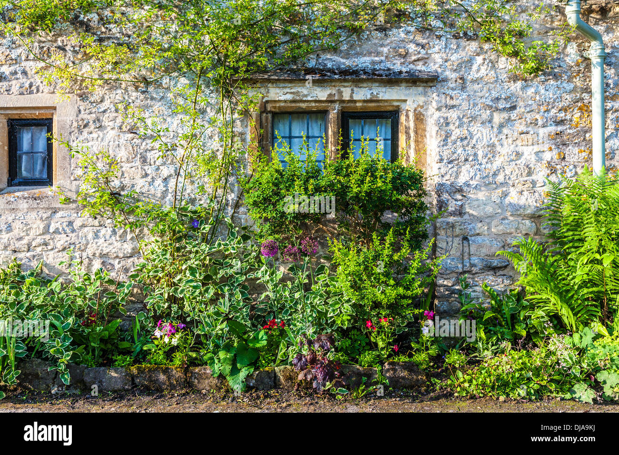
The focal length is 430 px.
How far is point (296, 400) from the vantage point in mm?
3461

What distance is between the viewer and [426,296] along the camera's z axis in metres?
4.47

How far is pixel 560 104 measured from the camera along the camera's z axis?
456 centimetres

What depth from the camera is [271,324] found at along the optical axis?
3926 millimetres

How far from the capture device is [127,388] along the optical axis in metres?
3.68

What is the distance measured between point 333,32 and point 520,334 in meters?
3.52

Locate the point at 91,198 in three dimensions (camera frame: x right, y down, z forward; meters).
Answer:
(-2.31, -0.31, 4.60)

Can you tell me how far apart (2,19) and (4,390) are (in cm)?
380

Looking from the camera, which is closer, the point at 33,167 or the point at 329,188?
the point at 329,188

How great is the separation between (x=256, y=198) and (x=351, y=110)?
58.7 inches

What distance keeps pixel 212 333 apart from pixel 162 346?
1.66ft

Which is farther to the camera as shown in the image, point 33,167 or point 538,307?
point 33,167

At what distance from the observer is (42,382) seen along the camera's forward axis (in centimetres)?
371

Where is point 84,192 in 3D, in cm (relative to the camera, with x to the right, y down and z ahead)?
(-237, -36, 455)

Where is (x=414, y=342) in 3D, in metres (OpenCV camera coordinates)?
(0.95, 1.04, 3.92)

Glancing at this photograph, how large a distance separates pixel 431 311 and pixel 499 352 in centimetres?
75

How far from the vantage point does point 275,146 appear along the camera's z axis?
424 cm

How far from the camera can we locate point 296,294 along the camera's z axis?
158 inches

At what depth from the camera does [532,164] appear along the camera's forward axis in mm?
4539

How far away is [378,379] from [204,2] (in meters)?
4.08
